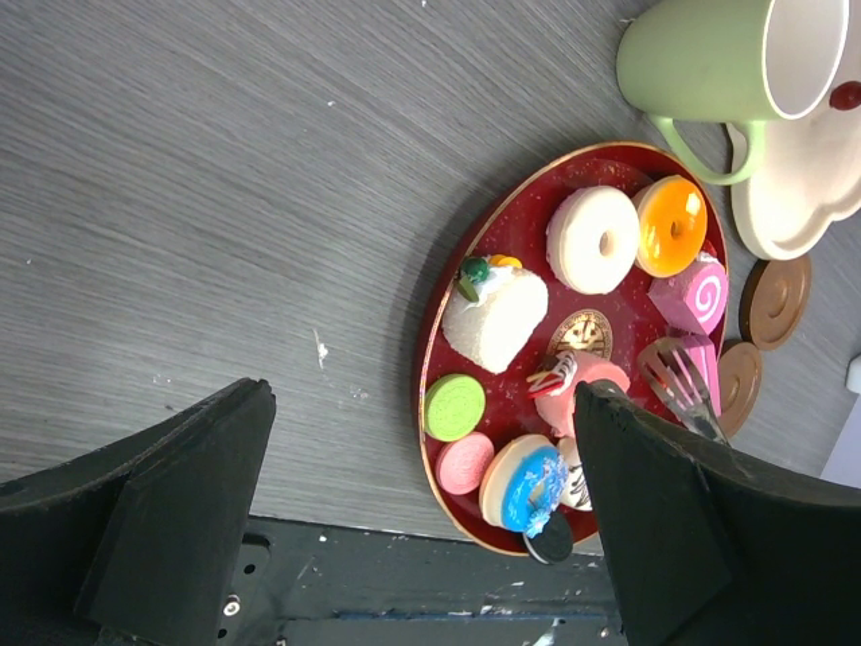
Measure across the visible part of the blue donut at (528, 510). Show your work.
Actual size ≈ 6.0 cm
Edges: (519, 531), (550, 447)
Apparent size = sqrt((550 - 519)^2 + (531 - 447)^2) = 90 px
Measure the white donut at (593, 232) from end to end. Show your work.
Actual size ≈ 6.7 cm
Edges: (591, 188), (596, 294)
Apparent size = sqrt((596 - 591)^2 + (294 - 188)^2) = 106 px
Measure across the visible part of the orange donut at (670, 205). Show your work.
Actual size ≈ 6.8 cm
Edges: (669, 178), (673, 275)
Apparent size = sqrt((673 - 669)^2 + (275 - 178)^2) = 97 px
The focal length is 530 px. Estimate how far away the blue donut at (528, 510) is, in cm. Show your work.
Depth = focal length * actual size / apparent size = 530 * 6.0 / 90 = 35.3 cm
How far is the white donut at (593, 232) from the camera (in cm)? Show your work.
Depth = focal length * actual size / apparent size = 530 * 6.7 / 106 = 33.5 cm
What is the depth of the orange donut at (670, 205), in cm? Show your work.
Depth = focal length * actual size / apparent size = 530 * 6.8 / 97 = 37.2 cm
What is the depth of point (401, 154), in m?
0.280
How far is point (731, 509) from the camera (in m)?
0.073
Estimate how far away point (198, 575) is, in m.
0.101
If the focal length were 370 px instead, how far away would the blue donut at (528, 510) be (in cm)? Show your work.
Depth = focal length * actual size / apparent size = 370 * 6.0 / 90 = 24.7 cm
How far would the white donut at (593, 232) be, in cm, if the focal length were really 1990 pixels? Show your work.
Depth = focal length * actual size / apparent size = 1990 * 6.7 / 106 = 125.8 cm
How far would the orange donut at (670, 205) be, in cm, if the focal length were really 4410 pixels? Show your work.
Depth = focal length * actual size / apparent size = 4410 * 6.8 / 97 = 309.2 cm
